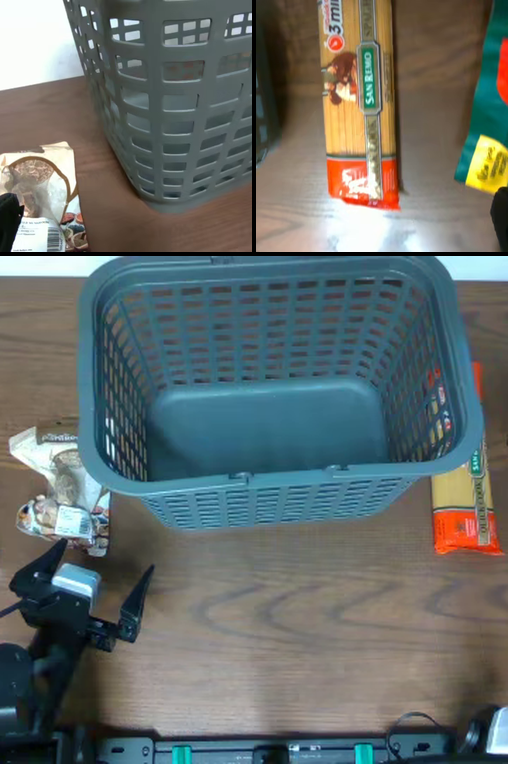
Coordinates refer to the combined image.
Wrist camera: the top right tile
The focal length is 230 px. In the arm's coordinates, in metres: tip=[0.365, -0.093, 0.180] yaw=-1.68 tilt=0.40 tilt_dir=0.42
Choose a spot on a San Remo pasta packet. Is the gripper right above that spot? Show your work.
San Remo pasta packet: pixel (361, 105)
Where the gripper would land: (402, 140)
Error right in the image ≈ -0.045 m
Error up in the image ≈ 0.042 m
Image right, in the arm's axes = (cos(yaw), sin(yaw)) = (cos(-1.68), sin(-1.68)) = (-0.109, -0.994)
Image up, in the arm's axes = (-sin(yaw), cos(yaw)) = (0.994, -0.109)
Move = error right × image right + error up × image up = -0.045 × (-0.109, -0.994) + 0.042 × (0.994, -0.109) = (0.047, 0.040) m
Goal = tip + move = (0.365, -0.093) + (0.047, 0.040) = (0.412, -0.053) m
Distance to move = √(0.047² + 0.040²) = 0.062 m
Lined up (within 0.02 m)? 0.062 ≥ 0.02, so no
